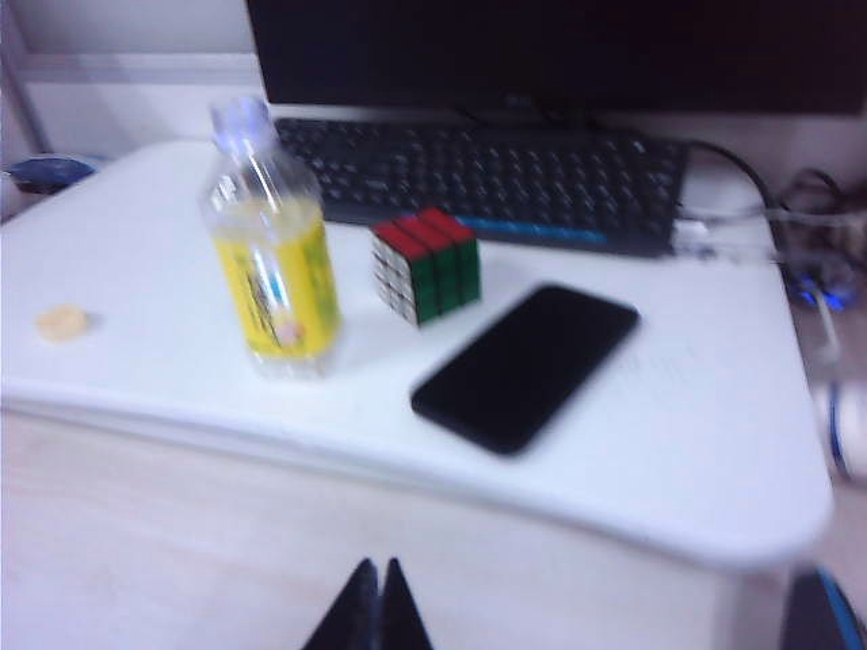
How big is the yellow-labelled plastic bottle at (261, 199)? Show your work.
Physical span ~ 17.3 cm
Edges: (245, 98), (289, 375)
Span in pixels = sqrt((289 - 245)**2 + (375 - 98)**2) = 280 px
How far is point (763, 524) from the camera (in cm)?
29.1
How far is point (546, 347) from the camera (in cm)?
39.7
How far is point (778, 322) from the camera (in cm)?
41.5
